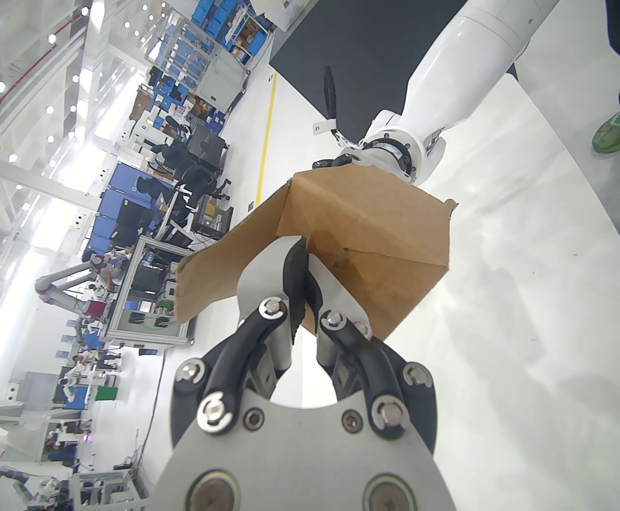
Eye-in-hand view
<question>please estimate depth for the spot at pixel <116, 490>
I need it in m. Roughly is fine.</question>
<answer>2.7 m</answer>
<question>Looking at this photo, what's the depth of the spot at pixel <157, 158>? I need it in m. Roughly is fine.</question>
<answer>3.9 m</answer>
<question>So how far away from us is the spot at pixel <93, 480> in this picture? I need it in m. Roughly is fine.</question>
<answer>2.8 m</answer>
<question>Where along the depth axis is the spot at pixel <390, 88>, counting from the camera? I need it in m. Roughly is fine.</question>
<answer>1.0 m</answer>
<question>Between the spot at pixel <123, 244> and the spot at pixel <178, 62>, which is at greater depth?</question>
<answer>the spot at pixel <178, 62></answer>
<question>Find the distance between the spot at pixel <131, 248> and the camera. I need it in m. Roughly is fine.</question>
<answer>2.9 m</answer>
